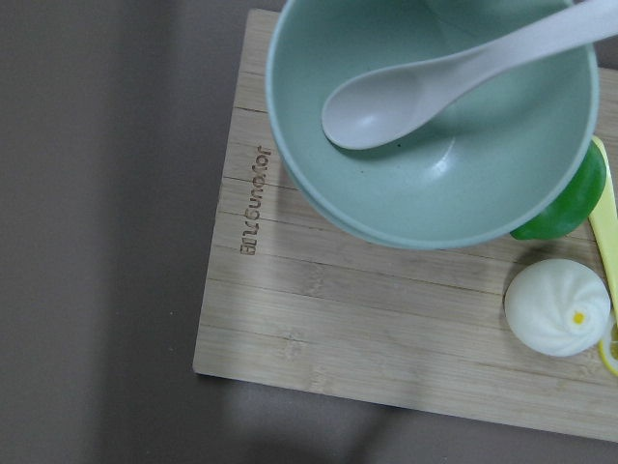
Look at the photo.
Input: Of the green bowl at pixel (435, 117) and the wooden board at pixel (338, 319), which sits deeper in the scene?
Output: the wooden board
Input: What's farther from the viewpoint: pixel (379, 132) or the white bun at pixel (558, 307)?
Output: the white bun at pixel (558, 307)
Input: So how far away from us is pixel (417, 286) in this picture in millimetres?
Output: 291 millimetres
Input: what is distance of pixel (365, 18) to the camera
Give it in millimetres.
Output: 214 millimetres
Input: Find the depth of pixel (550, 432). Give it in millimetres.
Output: 306 millimetres
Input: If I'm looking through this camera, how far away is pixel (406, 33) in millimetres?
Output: 226 millimetres
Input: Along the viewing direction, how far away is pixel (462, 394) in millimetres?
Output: 296 millimetres
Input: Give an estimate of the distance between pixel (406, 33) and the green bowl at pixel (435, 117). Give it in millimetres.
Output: 45 millimetres
